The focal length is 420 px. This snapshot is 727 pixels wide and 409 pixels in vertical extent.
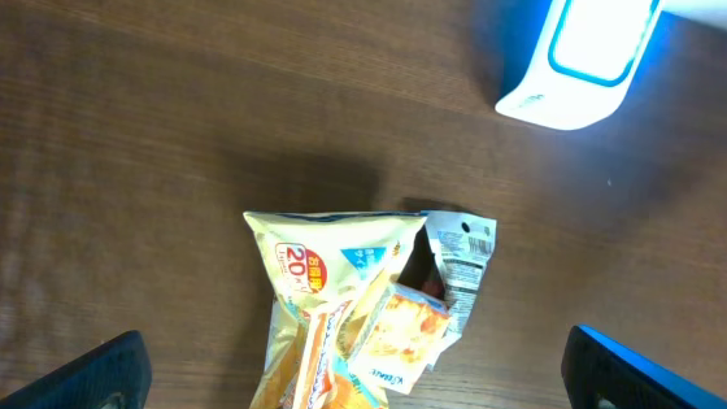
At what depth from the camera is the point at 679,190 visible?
1.406ft

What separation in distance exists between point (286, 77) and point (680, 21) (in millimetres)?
405

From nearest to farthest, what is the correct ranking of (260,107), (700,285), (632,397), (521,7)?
(632,397) < (260,107) < (521,7) < (700,285)

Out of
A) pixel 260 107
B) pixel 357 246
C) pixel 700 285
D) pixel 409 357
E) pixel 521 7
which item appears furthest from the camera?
pixel 700 285

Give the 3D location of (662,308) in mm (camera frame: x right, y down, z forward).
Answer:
(303, 105, 425)

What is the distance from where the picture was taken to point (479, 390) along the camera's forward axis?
382 millimetres

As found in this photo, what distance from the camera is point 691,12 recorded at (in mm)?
423

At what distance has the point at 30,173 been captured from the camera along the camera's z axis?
0.303 m

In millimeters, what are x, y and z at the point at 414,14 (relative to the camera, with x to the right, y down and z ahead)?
(45, -165, 366)

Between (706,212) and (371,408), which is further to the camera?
(706,212)

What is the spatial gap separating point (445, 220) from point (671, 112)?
277 millimetres

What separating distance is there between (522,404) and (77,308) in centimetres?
38.7

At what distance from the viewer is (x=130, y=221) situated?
12.52 inches

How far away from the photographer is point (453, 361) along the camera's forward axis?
1.236ft

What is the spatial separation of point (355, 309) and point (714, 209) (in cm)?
40.3

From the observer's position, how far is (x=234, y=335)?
33.6cm

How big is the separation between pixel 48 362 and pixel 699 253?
598mm

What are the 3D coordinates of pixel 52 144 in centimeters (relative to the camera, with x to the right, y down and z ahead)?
(-23.0, -4.4, 30.6)

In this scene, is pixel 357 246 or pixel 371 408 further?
pixel 371 408

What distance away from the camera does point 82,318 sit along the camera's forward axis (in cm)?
31.1

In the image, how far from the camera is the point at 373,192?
14.14 inches

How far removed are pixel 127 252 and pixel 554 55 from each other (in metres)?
0.358

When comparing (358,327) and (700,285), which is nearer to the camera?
(358,327)
